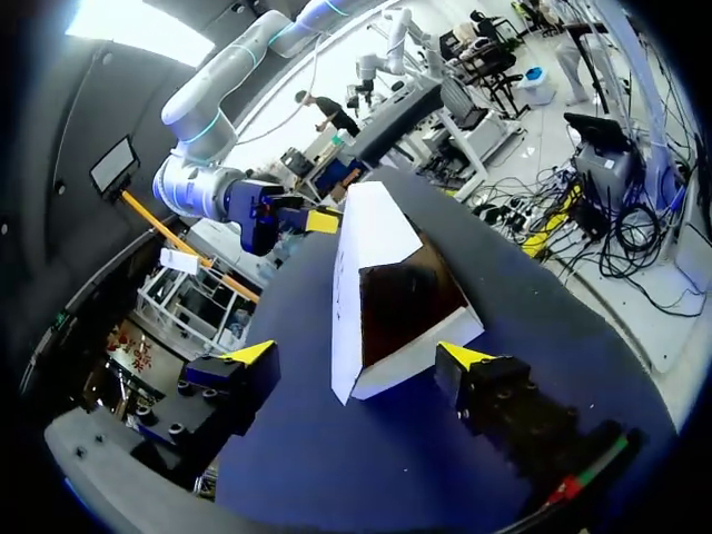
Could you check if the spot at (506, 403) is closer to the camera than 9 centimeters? yes
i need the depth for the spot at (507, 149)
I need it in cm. 142.2
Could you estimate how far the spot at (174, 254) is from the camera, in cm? 91.3
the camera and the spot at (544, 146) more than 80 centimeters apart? yes
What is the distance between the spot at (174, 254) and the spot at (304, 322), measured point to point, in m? 0.970
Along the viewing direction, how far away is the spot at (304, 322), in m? 0.417
